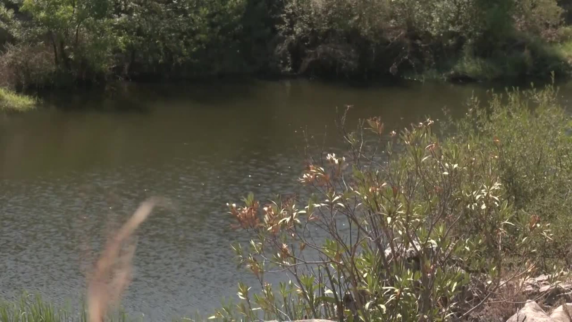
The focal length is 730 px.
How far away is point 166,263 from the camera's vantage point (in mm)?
13000

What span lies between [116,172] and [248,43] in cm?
2024

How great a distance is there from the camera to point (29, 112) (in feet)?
89.2

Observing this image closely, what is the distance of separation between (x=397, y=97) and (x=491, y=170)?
24637 millimetres

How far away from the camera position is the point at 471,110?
1074 cm

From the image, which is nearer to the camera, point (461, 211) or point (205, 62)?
point (461, 211)

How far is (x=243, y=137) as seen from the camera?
24.3 m

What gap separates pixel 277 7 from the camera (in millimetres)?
38156

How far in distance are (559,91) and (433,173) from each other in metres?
26.9

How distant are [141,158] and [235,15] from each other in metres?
16.8

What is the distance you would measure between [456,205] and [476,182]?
884 millimetres

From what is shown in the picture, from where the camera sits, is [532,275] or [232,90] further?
[232,90]

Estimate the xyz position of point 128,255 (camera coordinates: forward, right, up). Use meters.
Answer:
(1.64, -0.35, -0.21)

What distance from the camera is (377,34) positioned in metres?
37.3

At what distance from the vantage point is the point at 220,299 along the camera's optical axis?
11.4 metres

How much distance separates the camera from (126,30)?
33.0m

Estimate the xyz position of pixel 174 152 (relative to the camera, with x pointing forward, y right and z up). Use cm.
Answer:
(2173, -332, 24)

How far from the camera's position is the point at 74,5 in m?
29.7

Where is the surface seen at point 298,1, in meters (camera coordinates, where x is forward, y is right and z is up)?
(37.31, 0.63, 8.16)

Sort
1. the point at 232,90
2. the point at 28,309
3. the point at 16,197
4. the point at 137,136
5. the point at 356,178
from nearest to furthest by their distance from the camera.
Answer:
the point at 356,178
the point at 28,309
the point at 16,197
the point at 137,136
the point at 232,90

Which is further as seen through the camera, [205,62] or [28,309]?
[205,62]

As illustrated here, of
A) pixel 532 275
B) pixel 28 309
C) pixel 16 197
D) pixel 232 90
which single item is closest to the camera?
pixel 532 275

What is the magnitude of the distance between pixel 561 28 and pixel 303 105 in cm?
1781
